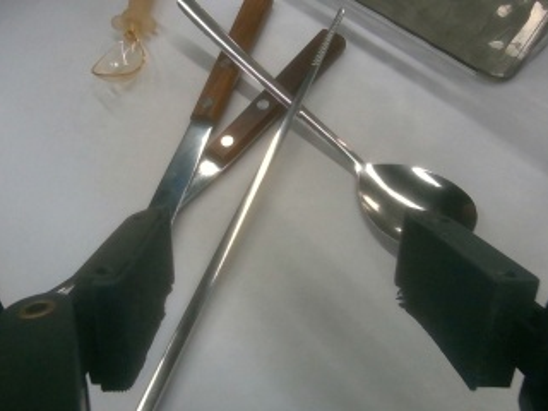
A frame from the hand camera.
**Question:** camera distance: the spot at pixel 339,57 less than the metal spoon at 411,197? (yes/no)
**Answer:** No

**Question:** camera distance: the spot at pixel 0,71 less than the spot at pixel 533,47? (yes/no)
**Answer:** No

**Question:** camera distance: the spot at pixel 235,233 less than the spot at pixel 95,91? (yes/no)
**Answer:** Yes

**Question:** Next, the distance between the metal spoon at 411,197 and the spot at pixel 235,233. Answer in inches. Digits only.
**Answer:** 3

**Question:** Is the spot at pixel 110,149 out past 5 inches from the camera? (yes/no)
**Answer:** Yes

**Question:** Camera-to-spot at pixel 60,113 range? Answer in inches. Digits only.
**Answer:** 8

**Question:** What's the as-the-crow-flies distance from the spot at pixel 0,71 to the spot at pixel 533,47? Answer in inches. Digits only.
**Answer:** 11

